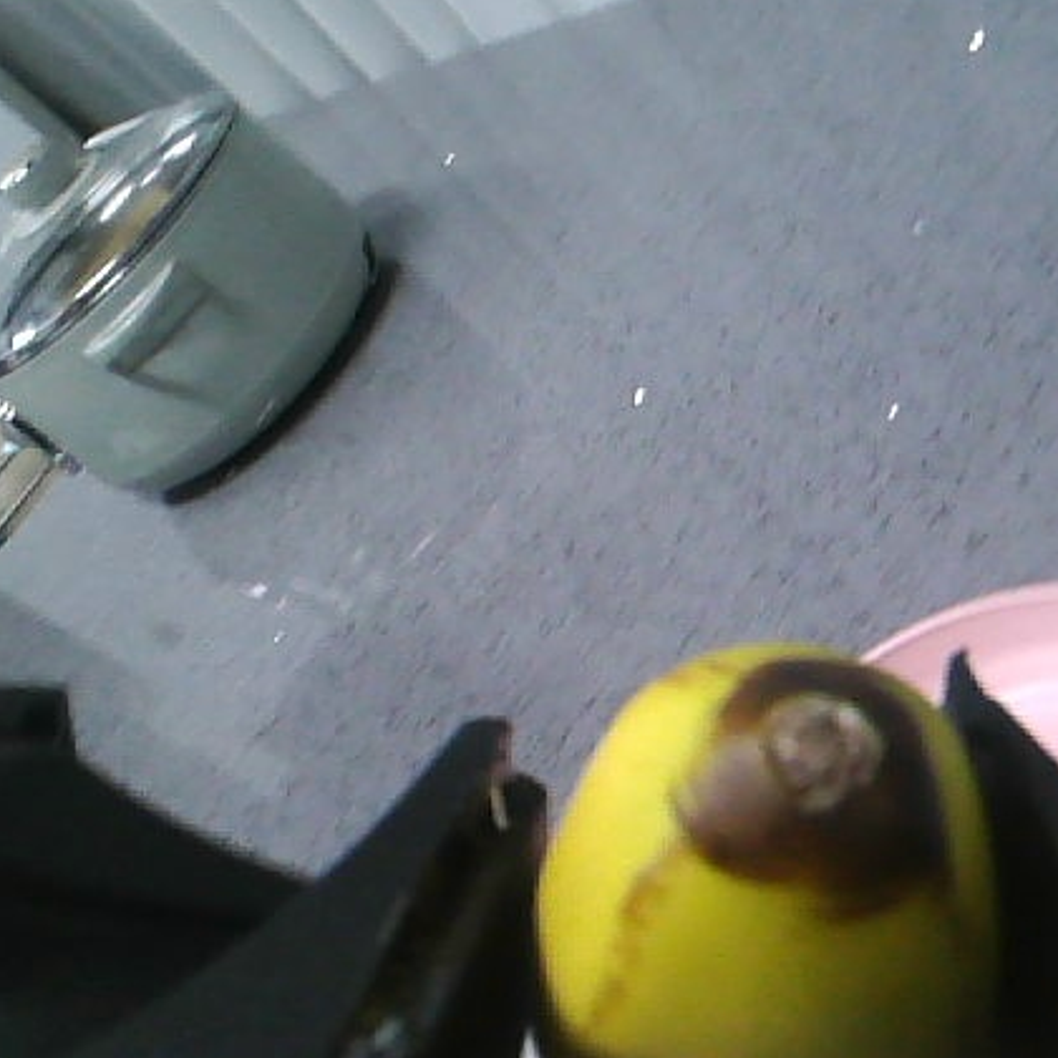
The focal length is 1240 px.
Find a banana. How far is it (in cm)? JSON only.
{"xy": [764, 915], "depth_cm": 7.8}
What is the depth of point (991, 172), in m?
0.522
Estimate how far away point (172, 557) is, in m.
0.777
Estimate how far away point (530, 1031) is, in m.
0.067
